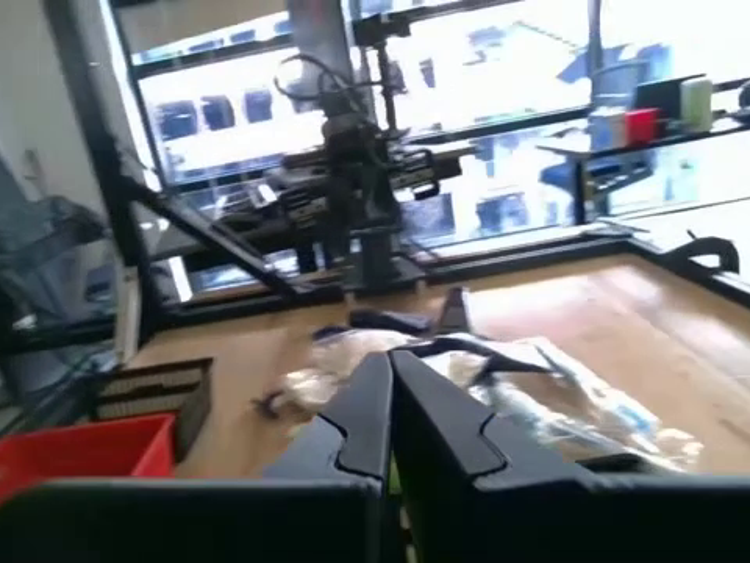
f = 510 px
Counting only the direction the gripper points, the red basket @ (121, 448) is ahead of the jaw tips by 236 mm.
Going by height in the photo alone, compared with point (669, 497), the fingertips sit higher.
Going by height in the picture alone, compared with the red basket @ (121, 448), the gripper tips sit higher.
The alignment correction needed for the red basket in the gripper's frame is 194 mm to the left and 212 mm down.
